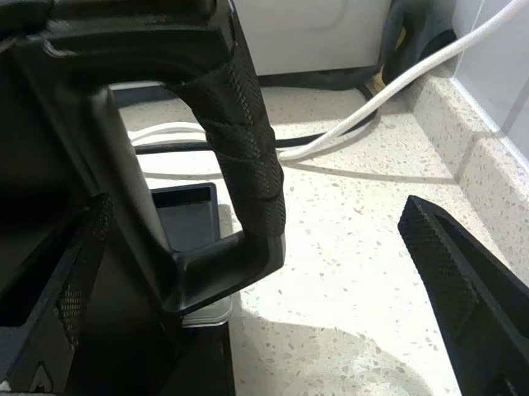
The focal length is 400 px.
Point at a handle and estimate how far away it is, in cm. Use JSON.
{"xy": [100, 48], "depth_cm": 9.4}
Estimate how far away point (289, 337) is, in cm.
23.2
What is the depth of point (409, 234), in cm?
11.1
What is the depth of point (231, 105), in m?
0.111
